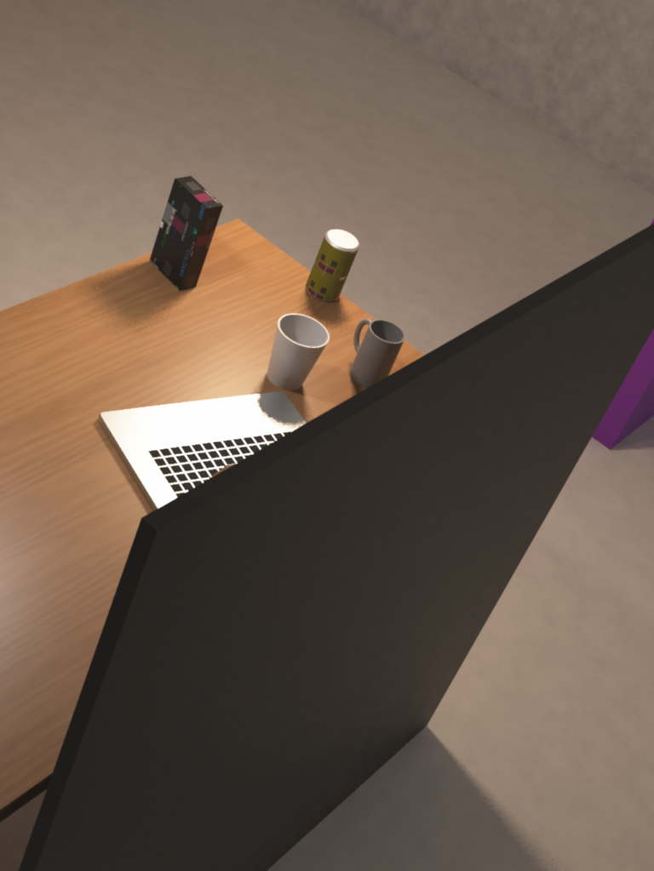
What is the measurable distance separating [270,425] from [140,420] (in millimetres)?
220

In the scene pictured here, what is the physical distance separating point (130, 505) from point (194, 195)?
63.7 cm

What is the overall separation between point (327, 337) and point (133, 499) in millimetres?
488

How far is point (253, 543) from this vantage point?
162.7 centimetres

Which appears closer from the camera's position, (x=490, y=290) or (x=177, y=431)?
(x=177, y=431)

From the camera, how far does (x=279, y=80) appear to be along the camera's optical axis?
17.017 ft

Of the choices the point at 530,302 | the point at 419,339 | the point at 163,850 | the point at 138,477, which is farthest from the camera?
the point at 419,339

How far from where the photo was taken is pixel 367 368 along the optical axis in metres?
2.67

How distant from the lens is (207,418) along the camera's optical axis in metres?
2.46

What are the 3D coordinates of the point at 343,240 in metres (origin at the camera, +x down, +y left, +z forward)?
(-0.354, -0.030, 2.799)

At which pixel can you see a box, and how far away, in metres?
(186, 232), 2.675 metres

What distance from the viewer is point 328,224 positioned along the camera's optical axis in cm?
457.4

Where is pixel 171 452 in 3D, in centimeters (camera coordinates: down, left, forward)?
(2.6, 23.9, 237.2)

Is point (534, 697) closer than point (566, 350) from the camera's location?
No

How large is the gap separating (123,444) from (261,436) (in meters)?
0.24

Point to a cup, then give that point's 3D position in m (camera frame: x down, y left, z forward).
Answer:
(295, 350), at (-0.141, 0.051, 2.542)

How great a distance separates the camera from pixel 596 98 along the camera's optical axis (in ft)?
17.84

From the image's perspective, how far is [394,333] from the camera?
2682 millimetres

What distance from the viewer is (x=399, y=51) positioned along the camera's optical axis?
5.69 m
